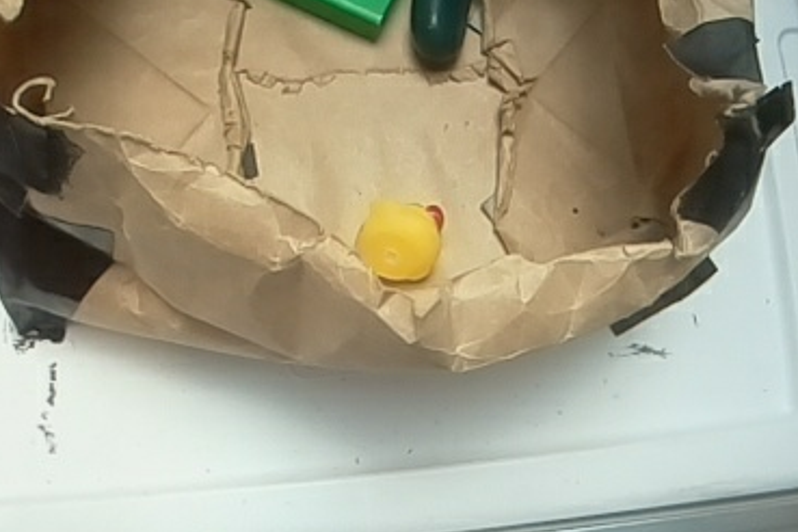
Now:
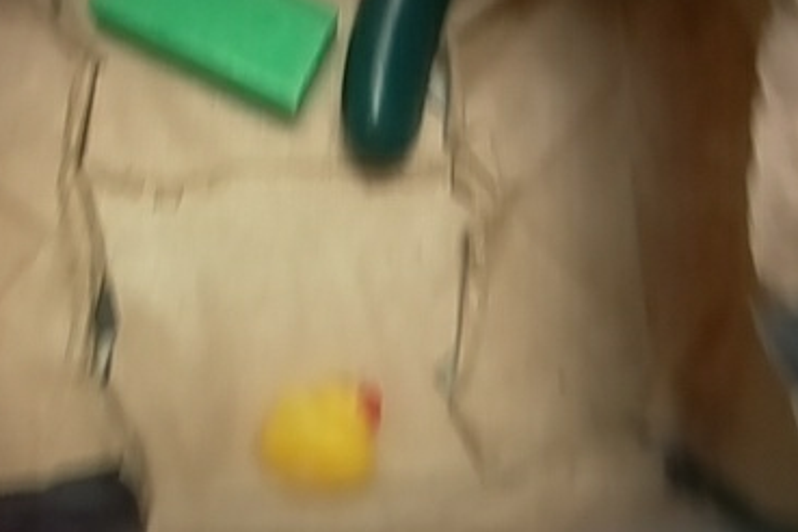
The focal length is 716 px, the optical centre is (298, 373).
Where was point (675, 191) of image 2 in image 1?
[647, 75]
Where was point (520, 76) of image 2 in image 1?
[532, 6]
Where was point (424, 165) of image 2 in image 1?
[469, 67]
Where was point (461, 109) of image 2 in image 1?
[492, 30]
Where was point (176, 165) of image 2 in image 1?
[298, 68]
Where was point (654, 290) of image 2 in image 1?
[638, 144]
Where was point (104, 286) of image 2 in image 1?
[249, 143]
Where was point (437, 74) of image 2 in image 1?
[475, 8]
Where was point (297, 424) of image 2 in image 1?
[385, 219]
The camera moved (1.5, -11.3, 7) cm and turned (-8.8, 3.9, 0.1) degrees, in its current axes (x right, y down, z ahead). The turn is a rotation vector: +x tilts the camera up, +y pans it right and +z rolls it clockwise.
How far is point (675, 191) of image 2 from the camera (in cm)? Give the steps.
In image 1: (647, 75)
Lens distortion: too large to triangulate
Estimated depth ≈ 20.1 cm
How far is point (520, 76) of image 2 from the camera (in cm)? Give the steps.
In image 1: (532, 6)
Lens distortion: too large to triangulate
Estimated depth ≈ 20.2 cm
